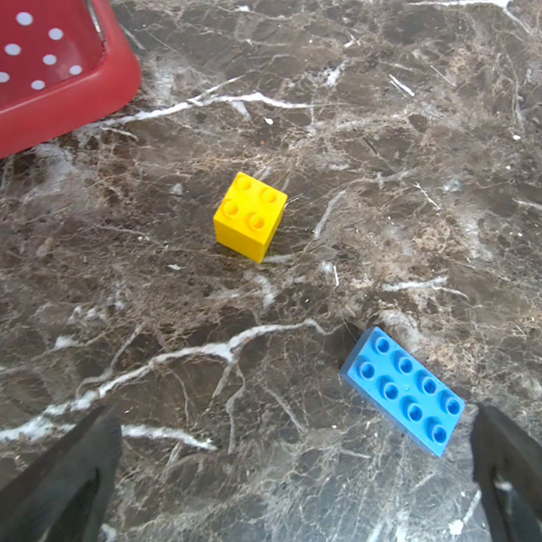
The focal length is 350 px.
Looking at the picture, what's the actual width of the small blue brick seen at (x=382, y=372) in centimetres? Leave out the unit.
3.4

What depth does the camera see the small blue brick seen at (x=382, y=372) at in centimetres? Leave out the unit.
19.7

